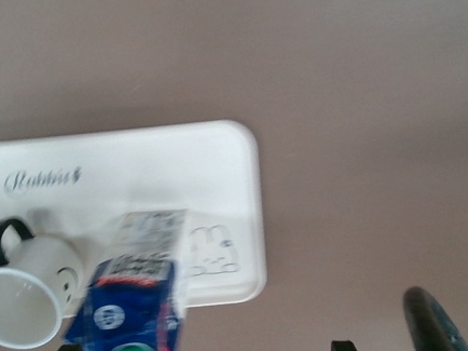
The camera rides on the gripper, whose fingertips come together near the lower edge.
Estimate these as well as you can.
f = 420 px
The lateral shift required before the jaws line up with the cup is 9 inches left.
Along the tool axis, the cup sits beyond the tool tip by 12 inches.
